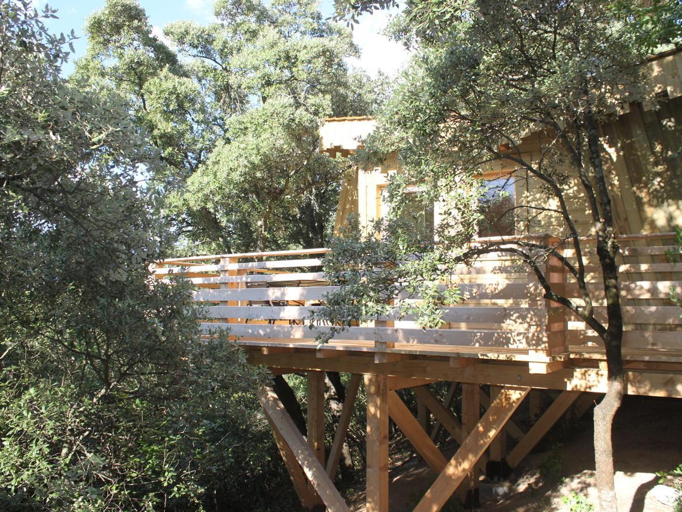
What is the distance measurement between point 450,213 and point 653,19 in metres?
2.41

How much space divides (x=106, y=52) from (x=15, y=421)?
1264cm

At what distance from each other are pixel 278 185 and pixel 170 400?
24.0ft

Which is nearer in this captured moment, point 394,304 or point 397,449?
point 394,304

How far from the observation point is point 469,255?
5183 mm

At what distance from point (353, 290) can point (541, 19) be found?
2.80 metres

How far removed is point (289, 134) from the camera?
1233 cm

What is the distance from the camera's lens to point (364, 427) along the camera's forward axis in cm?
1375

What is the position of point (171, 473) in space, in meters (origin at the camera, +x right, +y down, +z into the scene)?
(-1.78, 2.28, 6.53)

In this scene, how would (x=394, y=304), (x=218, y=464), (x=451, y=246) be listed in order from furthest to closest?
(x=218, y=464), (x=394, y=304), (x=451, y=246)

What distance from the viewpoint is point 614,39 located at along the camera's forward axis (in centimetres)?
530

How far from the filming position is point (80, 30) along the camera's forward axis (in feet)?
51.2

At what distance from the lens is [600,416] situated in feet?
17.0

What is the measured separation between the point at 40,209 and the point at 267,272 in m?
10.4

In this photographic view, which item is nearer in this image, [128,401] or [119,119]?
[119,119]

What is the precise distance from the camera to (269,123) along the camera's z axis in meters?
12.2

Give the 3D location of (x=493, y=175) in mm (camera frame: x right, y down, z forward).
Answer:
(2064, -1084, 8329)

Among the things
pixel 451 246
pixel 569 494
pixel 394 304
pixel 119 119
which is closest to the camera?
pixel 119 119

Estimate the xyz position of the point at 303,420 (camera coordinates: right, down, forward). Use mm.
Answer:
(-790, 3503, 13236)

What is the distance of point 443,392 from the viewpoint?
1453cm

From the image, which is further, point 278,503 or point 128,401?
point 278,503

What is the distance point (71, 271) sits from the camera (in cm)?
553

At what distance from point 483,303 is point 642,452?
2.69 metres
